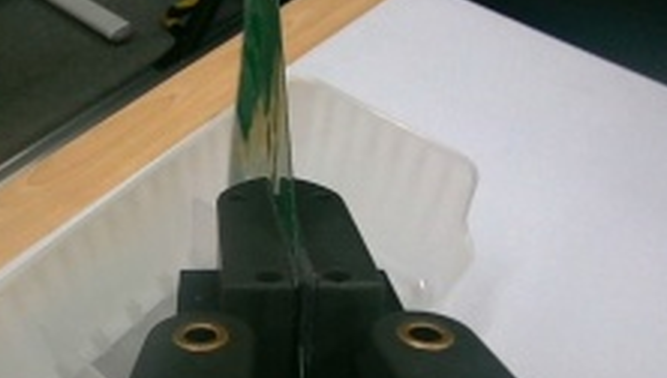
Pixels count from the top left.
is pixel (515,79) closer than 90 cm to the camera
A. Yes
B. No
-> A
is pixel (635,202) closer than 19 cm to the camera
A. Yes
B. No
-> B
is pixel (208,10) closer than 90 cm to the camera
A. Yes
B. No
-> B
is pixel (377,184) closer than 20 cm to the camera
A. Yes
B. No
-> B
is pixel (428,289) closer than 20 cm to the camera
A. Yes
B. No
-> B
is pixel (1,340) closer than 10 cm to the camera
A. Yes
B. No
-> B
